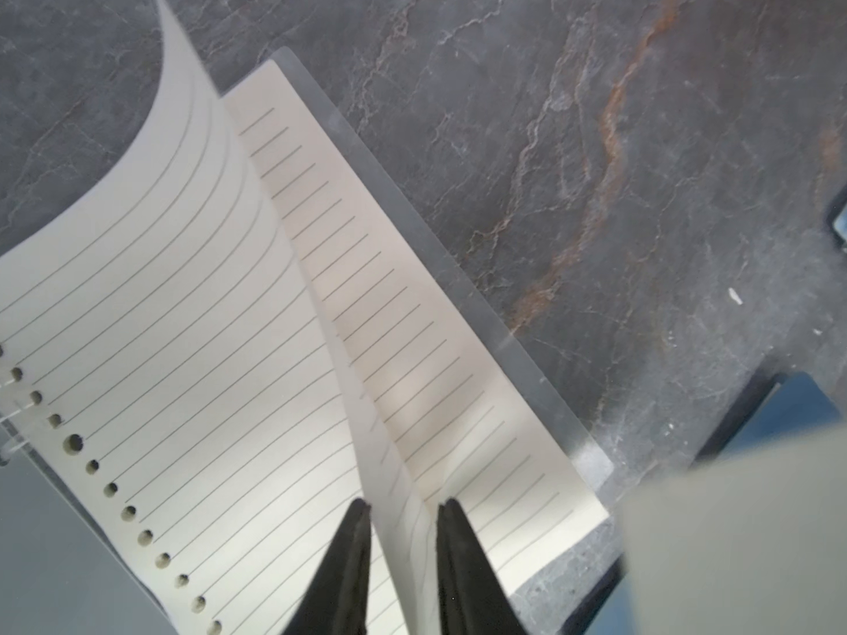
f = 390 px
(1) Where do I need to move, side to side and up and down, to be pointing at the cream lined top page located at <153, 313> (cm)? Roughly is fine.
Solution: 9 left / 2 up
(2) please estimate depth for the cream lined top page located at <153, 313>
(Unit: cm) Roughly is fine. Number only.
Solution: 14
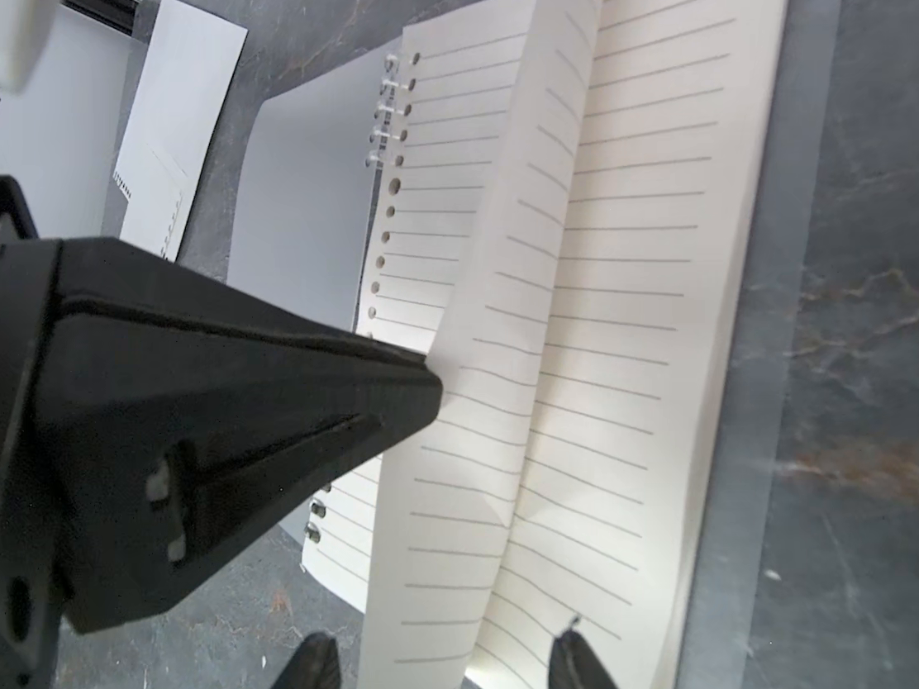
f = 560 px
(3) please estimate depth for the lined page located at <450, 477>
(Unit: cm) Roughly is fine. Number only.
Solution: 15
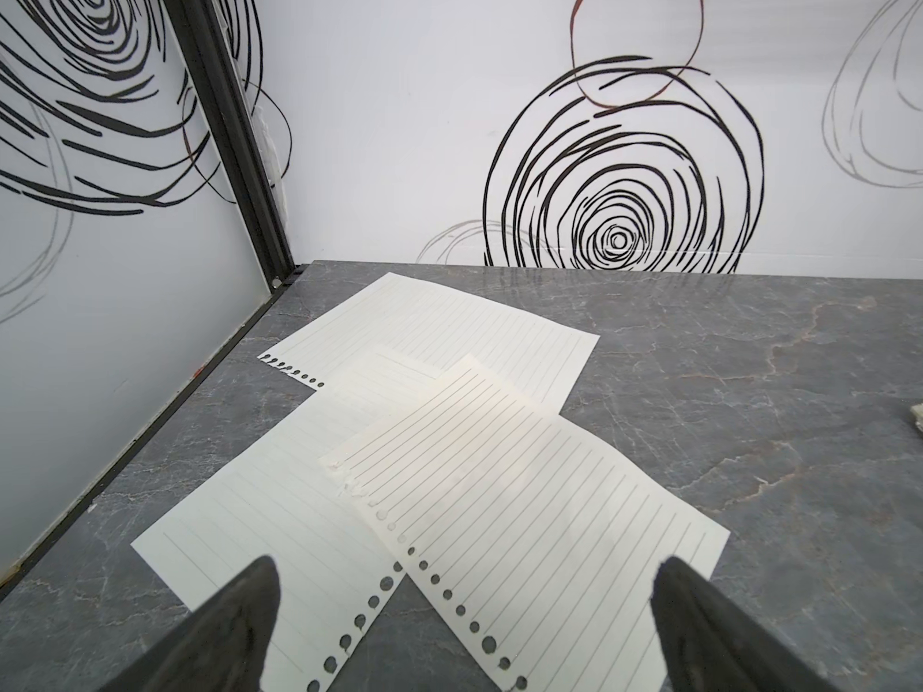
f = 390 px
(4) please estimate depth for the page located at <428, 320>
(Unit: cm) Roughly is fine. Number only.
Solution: 38
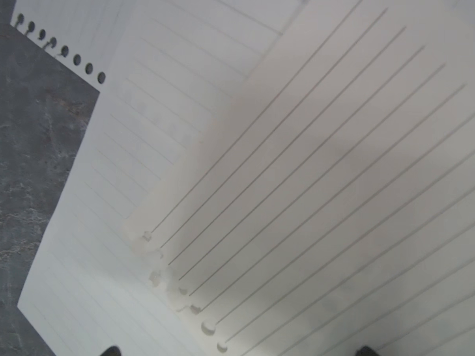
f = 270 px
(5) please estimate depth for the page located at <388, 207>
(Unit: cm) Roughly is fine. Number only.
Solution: 9
